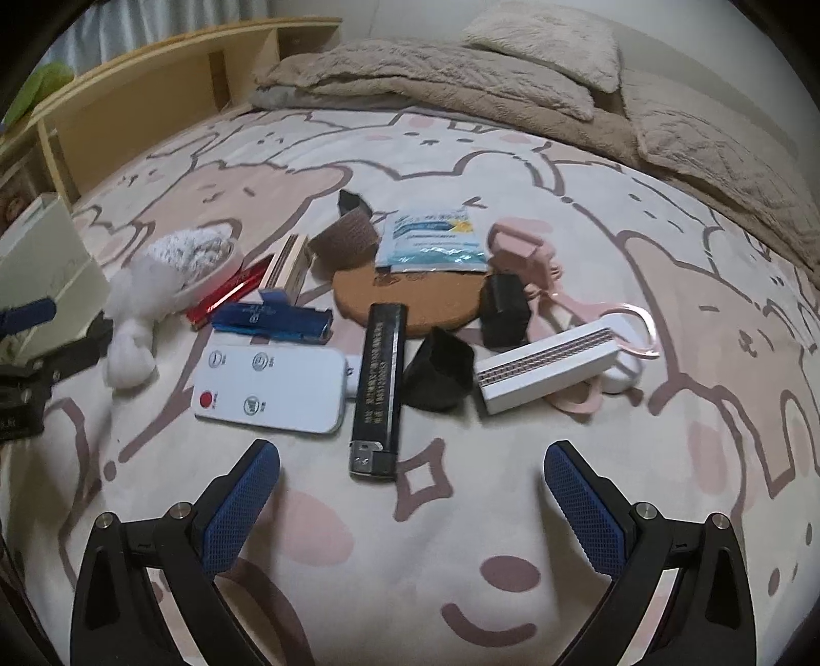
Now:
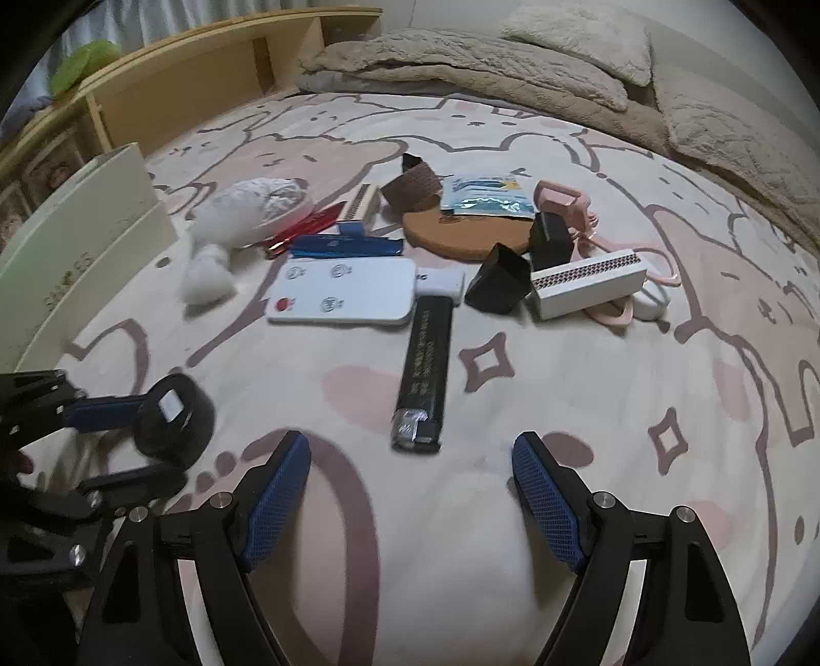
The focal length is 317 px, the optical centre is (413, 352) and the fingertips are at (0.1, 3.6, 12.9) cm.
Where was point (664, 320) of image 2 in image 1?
[637, 388]
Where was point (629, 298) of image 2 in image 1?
[597, 378]
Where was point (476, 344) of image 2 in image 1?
[410, 454]
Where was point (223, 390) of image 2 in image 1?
[155, 498]
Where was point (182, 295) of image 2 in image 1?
[106, 378]
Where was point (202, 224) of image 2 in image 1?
[122, 293]
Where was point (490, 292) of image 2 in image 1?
[425, 391]
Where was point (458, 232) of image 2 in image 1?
[395, 298]
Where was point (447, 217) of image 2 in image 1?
[382, 277]
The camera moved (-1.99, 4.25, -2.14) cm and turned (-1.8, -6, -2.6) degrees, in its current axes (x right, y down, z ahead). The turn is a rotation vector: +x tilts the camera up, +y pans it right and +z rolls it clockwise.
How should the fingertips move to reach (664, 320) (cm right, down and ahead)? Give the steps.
Match in image 1: (637, 388)
Lens distortion: too large to triangulate
Depth ≈ 15.2 cm
Right of the camera ≈ 15.8 cm
Down from the camera ≈ -2.0 cm
From the fingertips = (right, down, depth) - fingertips = (15.8, -2.0, 15.2) - (0.1, 3.6, 12.9) = (15.7, -5.6, 2.3) cm
Between the fingers? no
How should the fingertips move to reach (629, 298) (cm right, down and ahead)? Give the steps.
Match in image 1: (597, 378)
Lens distortion: too large to triangulate
Depth ≈ 14.3 cm
Right of the camera ≈ 11.9 cm
Down from the camera ≈ -3.0 cm
From the fingertips = (right, down, depth) - fingertips = (11.9, -3.0, 14.3) - (0.1, 3.6, 12.9) = (11.8, -6.6, 1.4) cm
Between the fingers? no
